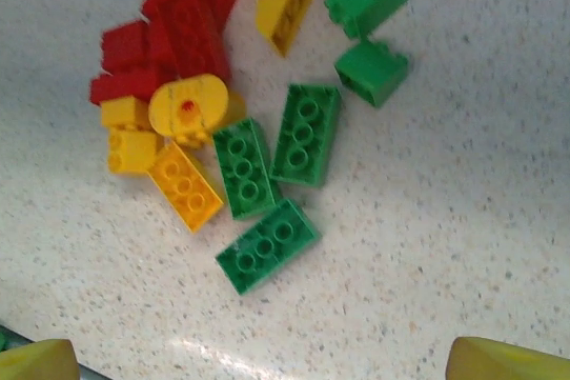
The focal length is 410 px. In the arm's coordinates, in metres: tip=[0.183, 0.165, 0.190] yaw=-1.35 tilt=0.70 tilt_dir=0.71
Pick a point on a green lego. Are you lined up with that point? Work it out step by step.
Green lego: at (312, 105)
Where the gripper would land if lowered vertically: (366, 300)
Gap right in the picture ≈ -0.025 m
Gap up in the picture ≈ 0.125 m
Picture right, in the arm's axes = (cos(yaw), sin(yaw)) = (cos(-1.35), sin(-1.35)) = (0.219, -0.976)
Picture up, in the arm's axes = (-sin(yaw), cos(yaw)) = (0.976, 0.219)
Move = gap right · picture right + gap up · picture up = -0.025 · (0.219, -0.976) + 0.125 · (0.976, 0.219) = (0.117, 0.052) m
Target = tip + move = (0.183, 0.165) + (0.117, 0.052) = (0.300, 0.217) m
Distance to move = √(0.117² + 0.052²) = 0.128 m
Lined up (within 0.02 m)? 0.128 ≥ 0.02, so no
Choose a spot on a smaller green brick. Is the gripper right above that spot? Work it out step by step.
Smaller green brick: at (243, 153)
Where the gripper would land if lowered vertically: (366, 300)
Gap right in the picture ≈ -0.072 m
Gap up in the picture ≈ 0.097 m
Picture right, in the arm's axes = (cos(yaw), sin(yaw)) = (cos(-1.35), sin(-1.35)) = (0.219, -0.976)
Picture up, in the arm's axes = (-sin(yaw), cos(yaw)) = (0.976, 0.219)
Move = gap right · picture right + gap up · picture up = -0.072 · (0.219, -0.976) + 0.097 · (0.976, 0.219) = (0.079, 0.092) m
Target = tip + move = (0.183, 0.165) + (0.079, 0.092) = (0.262, 0.257) m
Distance to move = √(0.079² + 0.092²) = 0.121 m
Lined up (within 0.02 m)? 0.121 ≥ 0.02, so no
